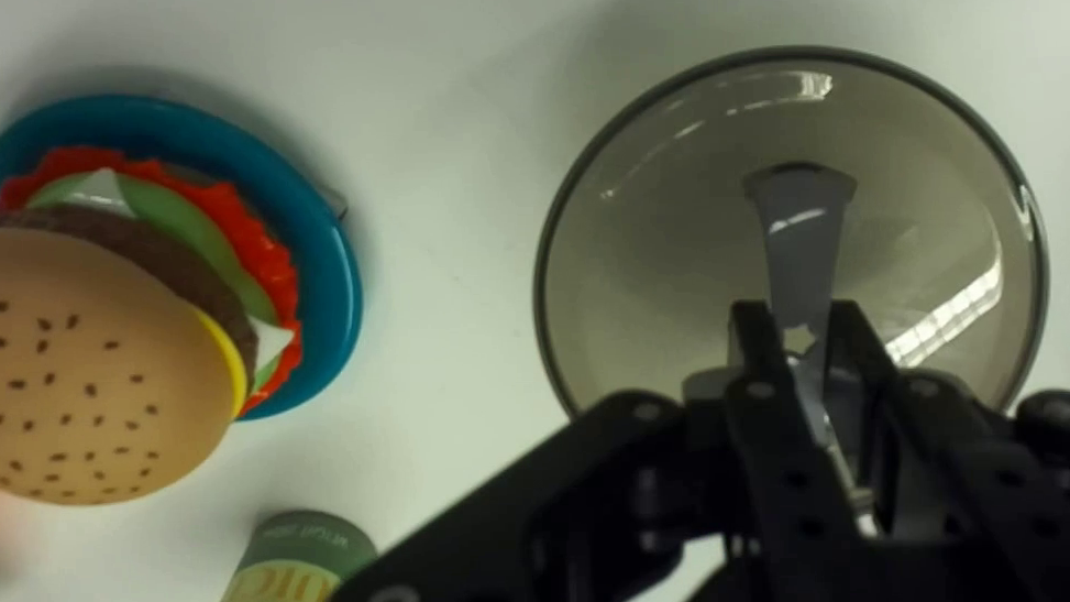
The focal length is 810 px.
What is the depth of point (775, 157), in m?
0.166
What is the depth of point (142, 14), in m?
0.194
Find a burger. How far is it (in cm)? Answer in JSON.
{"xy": [79, 349], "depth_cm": 16.2}
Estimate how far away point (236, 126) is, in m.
0.207
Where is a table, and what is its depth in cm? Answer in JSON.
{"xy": [452, 184], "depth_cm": 21.7}
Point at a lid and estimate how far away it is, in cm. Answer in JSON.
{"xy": [727, 233], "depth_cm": 17.1}
